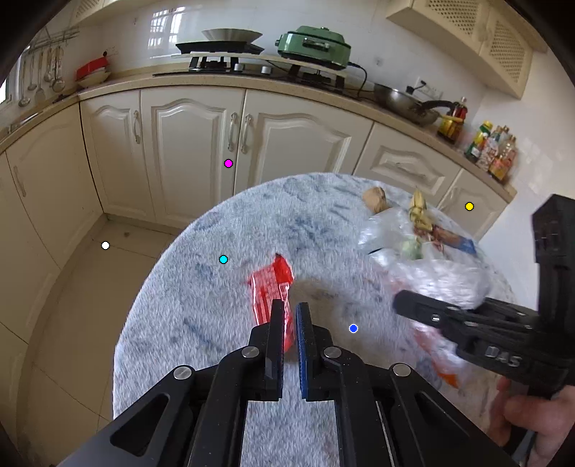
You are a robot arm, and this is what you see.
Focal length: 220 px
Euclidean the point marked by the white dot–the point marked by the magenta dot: 80 cm
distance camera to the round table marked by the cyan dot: 17 cm
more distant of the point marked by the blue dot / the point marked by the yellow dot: the point marked by the yellow dot
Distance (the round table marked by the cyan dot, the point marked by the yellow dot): 96 cm
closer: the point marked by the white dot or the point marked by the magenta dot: the point marked by the magenta dot
